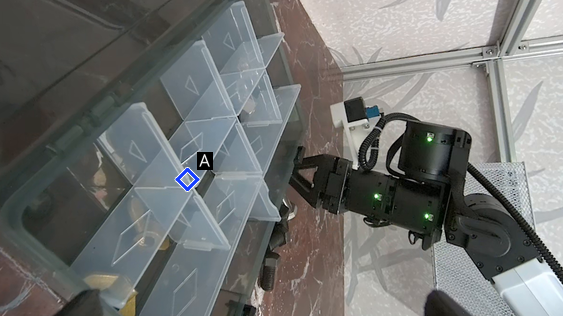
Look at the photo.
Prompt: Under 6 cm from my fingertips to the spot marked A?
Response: no

